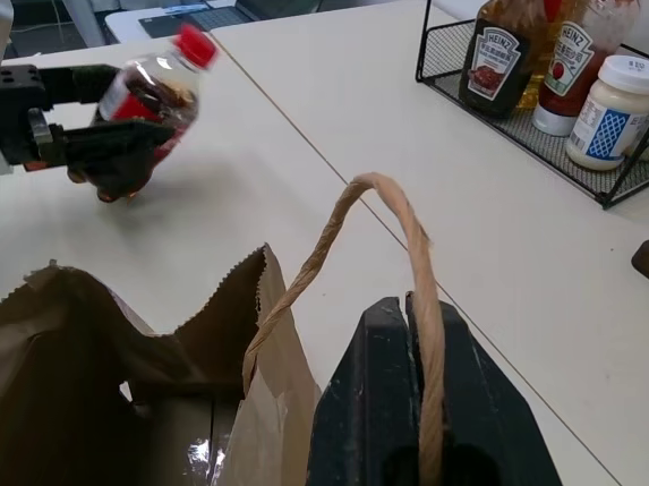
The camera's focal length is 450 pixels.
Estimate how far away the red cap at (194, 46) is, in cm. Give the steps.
Actual size ~ 2.2 cm
Edges: (185, 56), (205, 36)
Size in pixels = sqrt((205 - 185)**2 + (56 - 36)**2) = 28 px
Distance = focal length * actual size / size in pixels = 450 * 2.2 / 28 = 35.4 cm
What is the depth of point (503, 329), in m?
0.318
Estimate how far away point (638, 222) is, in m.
0.412
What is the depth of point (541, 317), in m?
0.328
